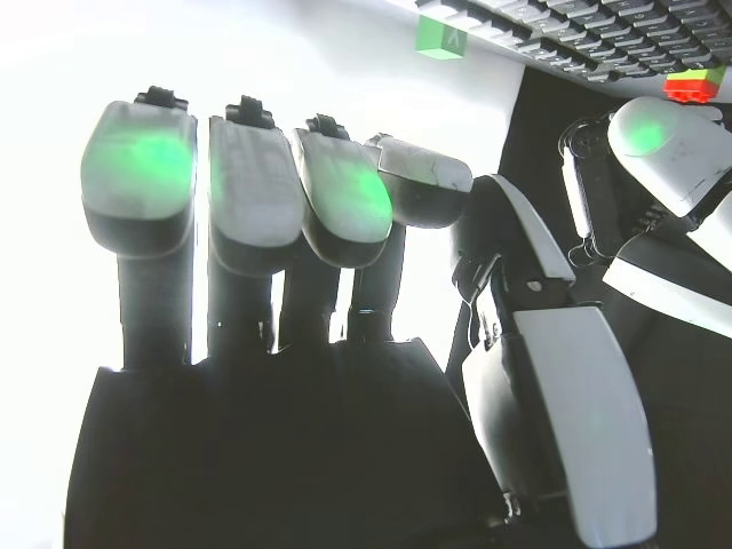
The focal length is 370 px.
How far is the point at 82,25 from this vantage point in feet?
0.797

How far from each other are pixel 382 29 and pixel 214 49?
0.527 ft

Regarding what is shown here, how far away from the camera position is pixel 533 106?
490 millimetres

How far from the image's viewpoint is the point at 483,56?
0.421 metres

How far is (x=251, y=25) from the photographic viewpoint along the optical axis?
29.1cm

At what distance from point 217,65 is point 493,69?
327 mm

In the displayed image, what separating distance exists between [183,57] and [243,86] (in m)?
0.050

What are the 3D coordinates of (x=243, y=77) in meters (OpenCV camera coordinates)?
(-0.108, -0.188, 0.308)

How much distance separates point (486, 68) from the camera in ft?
1.418

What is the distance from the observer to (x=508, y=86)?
0.463 m

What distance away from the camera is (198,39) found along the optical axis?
280mm

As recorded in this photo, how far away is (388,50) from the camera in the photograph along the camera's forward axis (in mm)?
358

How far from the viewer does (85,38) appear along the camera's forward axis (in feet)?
0.812

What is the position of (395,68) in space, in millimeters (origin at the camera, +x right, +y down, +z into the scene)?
(28, -235, 371)

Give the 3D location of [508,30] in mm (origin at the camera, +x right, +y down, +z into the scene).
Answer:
(84, -159, 210)
